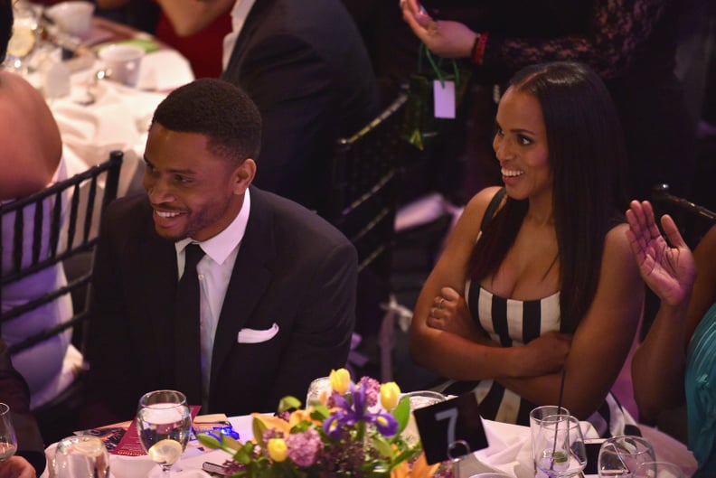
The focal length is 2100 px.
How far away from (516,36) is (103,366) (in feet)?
5.43

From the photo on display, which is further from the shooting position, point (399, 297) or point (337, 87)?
point (399, 297)

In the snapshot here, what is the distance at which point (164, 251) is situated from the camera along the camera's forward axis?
17.3ft

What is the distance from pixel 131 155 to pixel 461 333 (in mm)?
1885

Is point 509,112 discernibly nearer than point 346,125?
Yes

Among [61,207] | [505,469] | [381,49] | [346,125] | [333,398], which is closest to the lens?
[333,398]

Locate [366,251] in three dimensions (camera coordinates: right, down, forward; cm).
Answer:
(3, 5, 754)

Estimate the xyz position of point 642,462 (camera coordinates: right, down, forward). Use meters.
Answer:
(0.54, 0.42, 3.95)

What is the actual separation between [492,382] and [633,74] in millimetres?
1359

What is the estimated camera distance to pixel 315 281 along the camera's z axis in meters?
5.19

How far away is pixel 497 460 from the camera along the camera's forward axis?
428 centimetres

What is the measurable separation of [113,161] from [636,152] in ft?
5.60

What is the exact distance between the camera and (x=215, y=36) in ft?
29.4

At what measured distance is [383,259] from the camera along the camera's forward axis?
25.3 feet

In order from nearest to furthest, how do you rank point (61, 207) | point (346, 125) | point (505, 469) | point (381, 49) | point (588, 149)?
point (505, 469), point (588, 149), point (61, 207), point (346, 125), point (381, 49)

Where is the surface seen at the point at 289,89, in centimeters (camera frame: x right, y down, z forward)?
(-22, -48, 679)

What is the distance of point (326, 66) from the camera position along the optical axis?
6898 mm

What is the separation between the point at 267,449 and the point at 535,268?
224 centimetres

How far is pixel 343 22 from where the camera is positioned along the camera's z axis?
7.12 meters

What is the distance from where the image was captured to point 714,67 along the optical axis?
35.4 ft

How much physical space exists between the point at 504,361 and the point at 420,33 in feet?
4.60

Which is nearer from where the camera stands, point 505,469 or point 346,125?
point 505,469

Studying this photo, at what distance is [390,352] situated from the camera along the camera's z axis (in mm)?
7930
